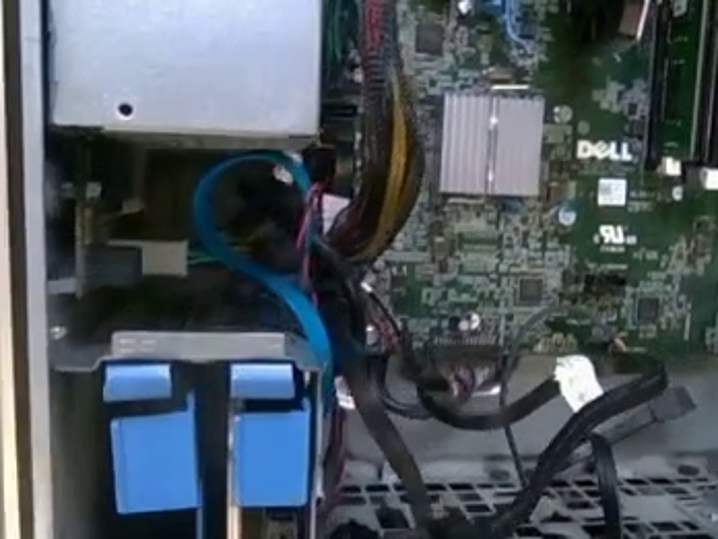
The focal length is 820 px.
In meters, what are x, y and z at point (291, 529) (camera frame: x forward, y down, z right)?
(0.224, 0.073, -0.019)

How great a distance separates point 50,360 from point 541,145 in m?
0.233

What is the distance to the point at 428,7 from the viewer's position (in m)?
0.343

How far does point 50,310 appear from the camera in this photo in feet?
0.669

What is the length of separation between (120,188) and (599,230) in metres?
0.219

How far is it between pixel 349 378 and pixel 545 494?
150 mm

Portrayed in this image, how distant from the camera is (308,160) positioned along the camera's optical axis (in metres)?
0.339

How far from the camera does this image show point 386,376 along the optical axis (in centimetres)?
36.0

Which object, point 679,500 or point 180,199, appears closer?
point 180,199

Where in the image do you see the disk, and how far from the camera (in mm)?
[151,447], 211 mm

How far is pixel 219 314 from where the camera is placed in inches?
9.58

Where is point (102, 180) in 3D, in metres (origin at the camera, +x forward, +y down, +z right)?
(0.225, -0.024, -0.070)

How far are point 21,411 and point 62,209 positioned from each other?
0.056 m

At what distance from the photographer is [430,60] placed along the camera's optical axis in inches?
13.62

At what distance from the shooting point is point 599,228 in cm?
36.5

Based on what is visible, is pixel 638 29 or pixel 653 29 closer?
pixel 638 29

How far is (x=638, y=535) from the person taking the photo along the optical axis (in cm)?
31.6

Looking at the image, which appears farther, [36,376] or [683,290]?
[683,290]

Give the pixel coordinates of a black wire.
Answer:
[409, 469]
